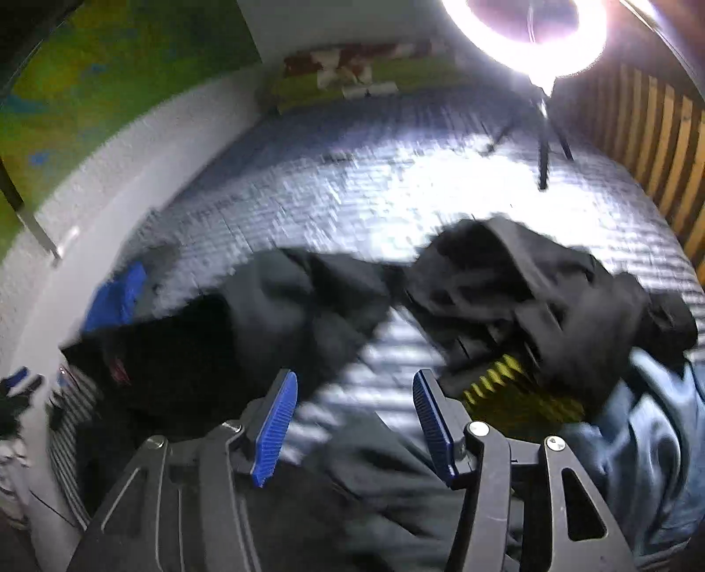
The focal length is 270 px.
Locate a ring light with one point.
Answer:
[528,35]

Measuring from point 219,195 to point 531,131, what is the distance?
0.757 meters

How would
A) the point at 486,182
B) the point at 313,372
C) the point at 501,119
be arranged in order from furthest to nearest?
1. the point at 501,119
2. the point at 486,182
3. the point at 313,372

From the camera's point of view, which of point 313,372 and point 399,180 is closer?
point 313,372

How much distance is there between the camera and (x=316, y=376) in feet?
0.756

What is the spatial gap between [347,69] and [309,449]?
1.240 m

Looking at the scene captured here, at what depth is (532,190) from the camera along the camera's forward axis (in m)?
0.309

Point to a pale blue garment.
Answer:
(639,440)

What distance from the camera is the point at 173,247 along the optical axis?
477mm

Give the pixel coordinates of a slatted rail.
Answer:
(660, 145)

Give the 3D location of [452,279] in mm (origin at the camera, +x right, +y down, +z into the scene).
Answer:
(93, -20, 248)

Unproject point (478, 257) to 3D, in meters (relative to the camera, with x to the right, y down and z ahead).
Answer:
(0.119, -0.041, 0.240)

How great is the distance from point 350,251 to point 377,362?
14.9 centimetres

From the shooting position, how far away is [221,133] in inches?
37.29

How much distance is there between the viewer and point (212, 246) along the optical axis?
1.452 ft

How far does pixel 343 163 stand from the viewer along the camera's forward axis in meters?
0.487

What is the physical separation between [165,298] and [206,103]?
997 mm

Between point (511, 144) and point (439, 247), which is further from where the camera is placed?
point (511, 144)

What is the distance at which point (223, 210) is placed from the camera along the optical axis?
0.518 meters

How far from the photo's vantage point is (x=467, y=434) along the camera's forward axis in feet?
0.224
